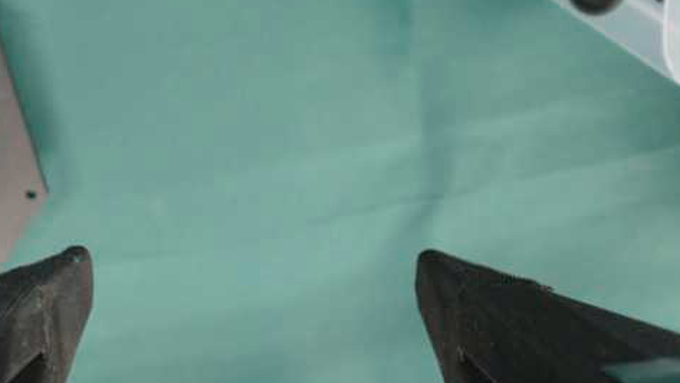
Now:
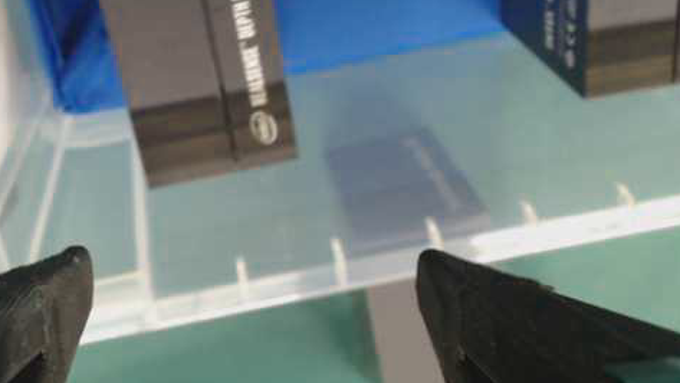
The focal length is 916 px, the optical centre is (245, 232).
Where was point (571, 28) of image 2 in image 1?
out of view
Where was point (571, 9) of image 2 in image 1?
out of view
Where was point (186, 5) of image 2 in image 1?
out of view
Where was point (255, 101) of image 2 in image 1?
out of view
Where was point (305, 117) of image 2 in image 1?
out of view
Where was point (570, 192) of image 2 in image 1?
out of view
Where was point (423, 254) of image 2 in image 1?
on the gripper
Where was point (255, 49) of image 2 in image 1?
out of view
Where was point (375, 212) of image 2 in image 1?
out of view
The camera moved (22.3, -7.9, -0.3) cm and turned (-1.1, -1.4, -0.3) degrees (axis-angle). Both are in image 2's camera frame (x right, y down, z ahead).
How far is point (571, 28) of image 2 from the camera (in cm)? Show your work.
Same point in image 1: out of view, so can't triangulate
Depth ≈ 31.2 cm
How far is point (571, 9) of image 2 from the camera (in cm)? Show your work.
Same point in image 1: out of view, so can't triangulate
Depth ≈ 30.9 cm
